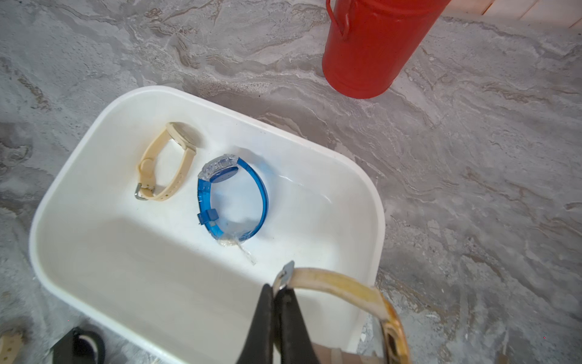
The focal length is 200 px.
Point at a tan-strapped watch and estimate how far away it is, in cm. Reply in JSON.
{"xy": [174, 132], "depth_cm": 20.5}
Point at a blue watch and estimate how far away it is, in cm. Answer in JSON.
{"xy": [221, 168], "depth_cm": 19.3}
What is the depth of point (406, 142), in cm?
23.4
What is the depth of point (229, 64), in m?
0.269
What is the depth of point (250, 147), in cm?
20.6
